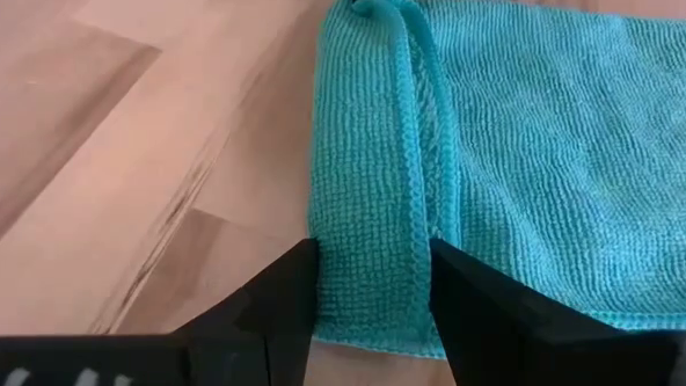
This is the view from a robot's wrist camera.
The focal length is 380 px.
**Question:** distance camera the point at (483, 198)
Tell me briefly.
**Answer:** Maybe 0.117 metres.

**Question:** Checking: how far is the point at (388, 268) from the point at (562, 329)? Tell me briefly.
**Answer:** It's about 0.046 metres.

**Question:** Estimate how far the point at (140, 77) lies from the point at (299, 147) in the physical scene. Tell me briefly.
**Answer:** Roughly 0.061 metres.

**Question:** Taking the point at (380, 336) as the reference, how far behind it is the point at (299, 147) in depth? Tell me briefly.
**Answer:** Approximately 0.027 metres.

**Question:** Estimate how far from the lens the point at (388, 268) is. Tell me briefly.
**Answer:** It's 0.099 metres away.

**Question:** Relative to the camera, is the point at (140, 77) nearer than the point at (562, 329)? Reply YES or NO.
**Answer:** NO

